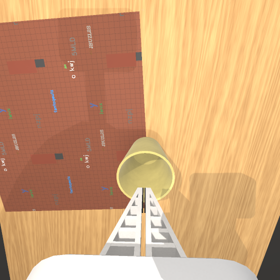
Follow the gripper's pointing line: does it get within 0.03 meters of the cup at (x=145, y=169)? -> no
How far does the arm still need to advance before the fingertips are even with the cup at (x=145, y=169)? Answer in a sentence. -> Only counting the approach direction, the cup at (x=145, y=169) is forward of the fingertip plane by 17.5 centimeters.
